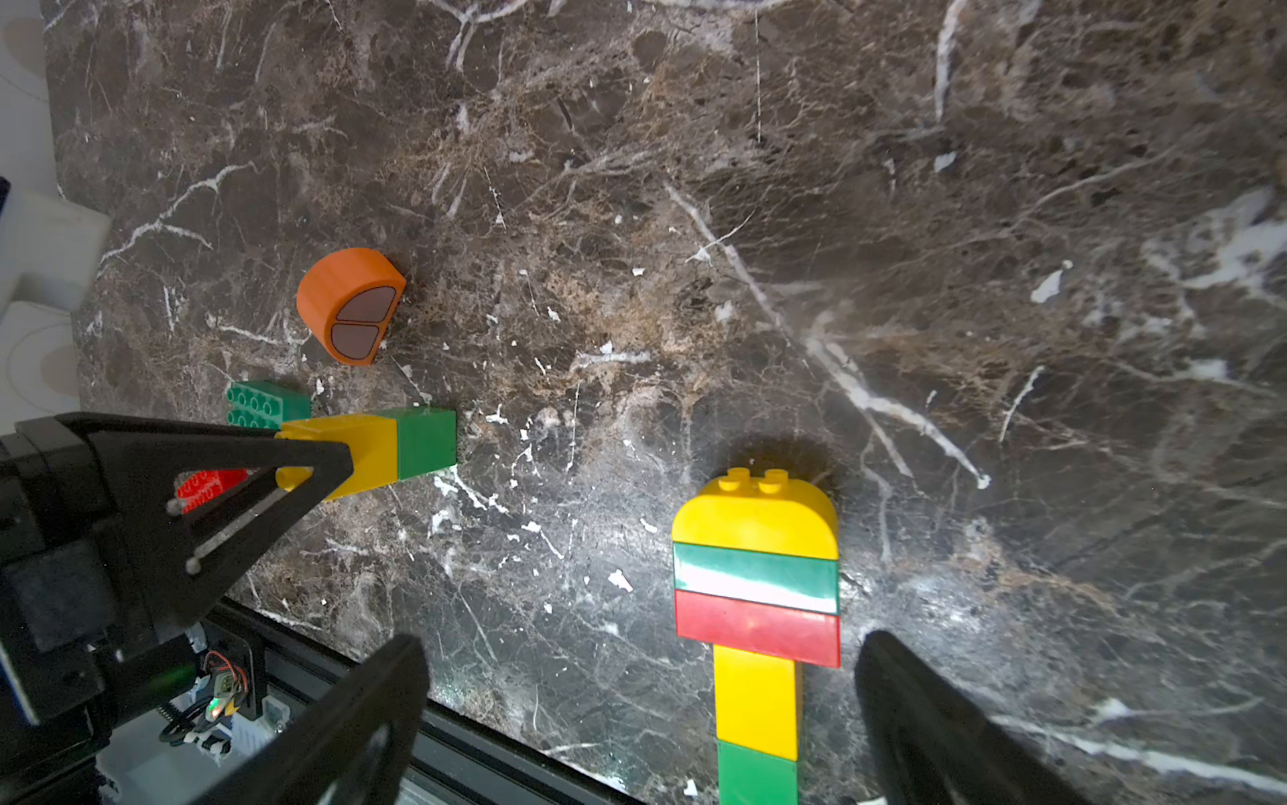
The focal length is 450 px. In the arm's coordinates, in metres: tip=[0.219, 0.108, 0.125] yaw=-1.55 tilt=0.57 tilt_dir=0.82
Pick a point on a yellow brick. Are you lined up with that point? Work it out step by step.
Yellow brick: pixel (757, 680)
Where the gripper would land: (738, 524)
Gap right in the picture ≈ 0.009 m
Gap up in the picture ≈ -0.058 m
Picture right, in the arm's axes = (cos(yaw), sin(yaw)) = (cos(-1.55), sin(-1.55)) = (0.021, -1.000)
Picture up, in the arm's axes = (-sin(yaw), cos(yaw)) = (1.000, 0.021)
Move = gap right * picture right + gap up * picture up = 0.009 * (0.021, -1.000) + (-0.058) * (1.000, 0.021) = (-0.058, -0.010) m
New position = tip + move = (0.219, 0.108) + (-0.058, -0.010) = (0.161, 0.098) m
Length of the move = sqrt((-0.058)^2 + (-0.010)^2) = 0.059 m
Lined up (within 0.02 m)? 0.059 >= 0.02, so no
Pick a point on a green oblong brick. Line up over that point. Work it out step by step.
Green oblong brick: pixel (798, 582)
Where the gripper would land: (738, 524)
Gap right in the picture ≈ 0.023 m
Gap up in the picture ≈ -0.017 m
Picture right, in the arm's axes = (cos(yaw), sin(yaw)) = (cos(-1.55), sin(-1.55)) = (0.021, -1.000)
Picture up, in the arm's axes = (-sin(yaw), cos(yaw)) = (1.000, 0.021)
Move = gap right * picture right + gap up * picture up = 0.023 * (0.021, -1.000) + (-0.017) * (1.000, 0.021) = (-0.017, -0.023) m
New position = tip + move = (0.219, 0.108) + (-0.017, -0.023) = (0.202, 0.085) m
Length of the move = sqrt((-0.017)^2 + (-0.023)^2) = 0.029 m
Already lined up (within 0.02 m)? 0.029 >= 0.02, so no
